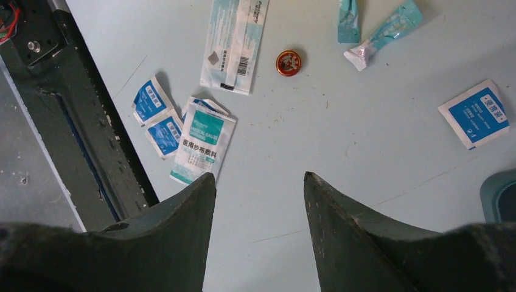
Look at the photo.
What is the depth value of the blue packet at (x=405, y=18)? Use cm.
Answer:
I'd estimate 23.3 centimeters.
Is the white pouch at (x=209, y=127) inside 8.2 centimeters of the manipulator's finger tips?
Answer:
No
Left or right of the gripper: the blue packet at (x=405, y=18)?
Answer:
right
